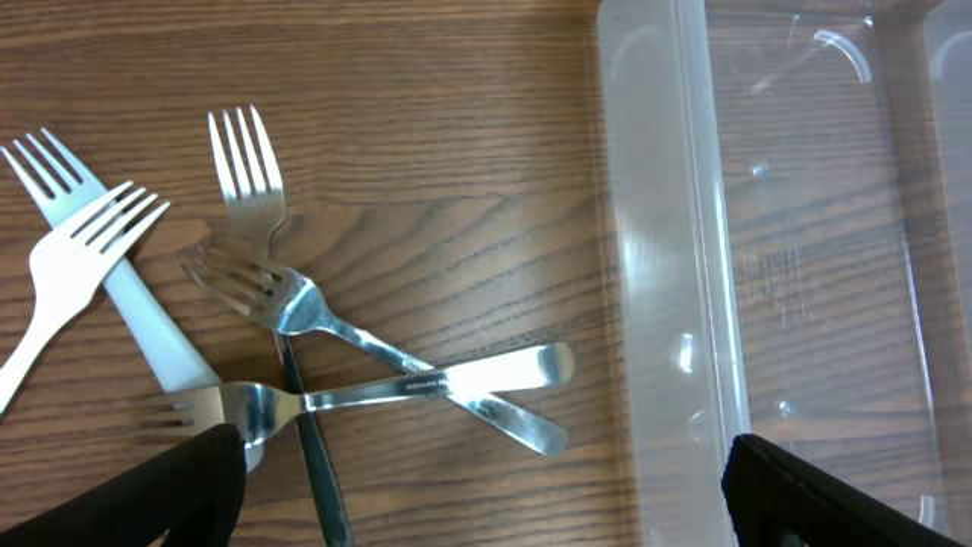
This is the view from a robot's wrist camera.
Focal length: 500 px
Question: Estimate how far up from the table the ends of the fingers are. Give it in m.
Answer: 0.126

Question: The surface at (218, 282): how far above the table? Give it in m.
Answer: 0.000

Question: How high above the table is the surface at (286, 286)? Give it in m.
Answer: 0.016

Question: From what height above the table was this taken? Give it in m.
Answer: 0.224

